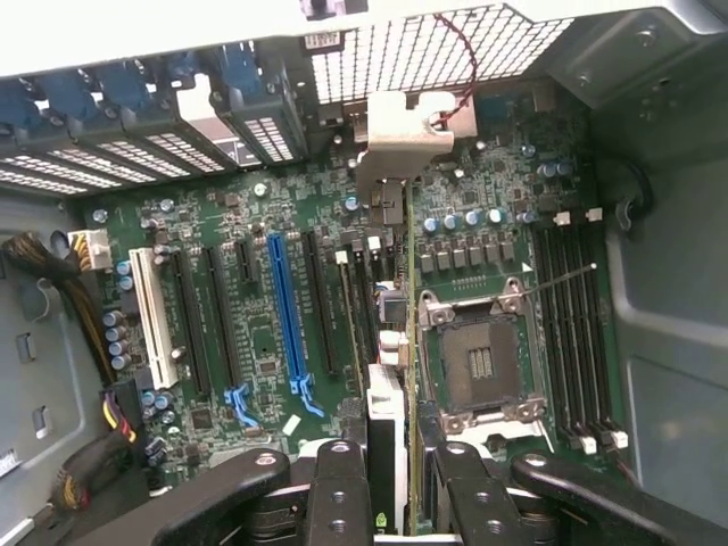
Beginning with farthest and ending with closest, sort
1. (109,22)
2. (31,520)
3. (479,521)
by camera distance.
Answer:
(31,520), (109,22), (479,521)

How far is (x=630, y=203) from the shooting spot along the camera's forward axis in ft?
0.859

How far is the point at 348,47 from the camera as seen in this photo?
0.590ft

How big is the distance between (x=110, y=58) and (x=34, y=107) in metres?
0.059

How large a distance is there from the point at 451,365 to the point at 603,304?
0.354 ft

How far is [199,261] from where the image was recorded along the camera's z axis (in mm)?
280

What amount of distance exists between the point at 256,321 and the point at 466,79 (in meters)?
0.187

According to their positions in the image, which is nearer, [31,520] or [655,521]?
[655,521]

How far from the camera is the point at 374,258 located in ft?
0.902

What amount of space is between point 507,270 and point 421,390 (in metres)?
0.095

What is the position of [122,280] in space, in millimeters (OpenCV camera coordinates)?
(-147, 1, 272)

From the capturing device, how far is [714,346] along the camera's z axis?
0.216 m

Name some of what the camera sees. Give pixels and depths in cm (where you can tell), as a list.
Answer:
- gpu [387, 400]
- CPU socket [478, 364]: 28.8 cm

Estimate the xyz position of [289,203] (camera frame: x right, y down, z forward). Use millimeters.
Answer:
(-46, -47, 280)

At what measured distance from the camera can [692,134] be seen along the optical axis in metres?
0.210

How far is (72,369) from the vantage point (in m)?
0.254

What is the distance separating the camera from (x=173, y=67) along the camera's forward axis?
16.3 centimetres
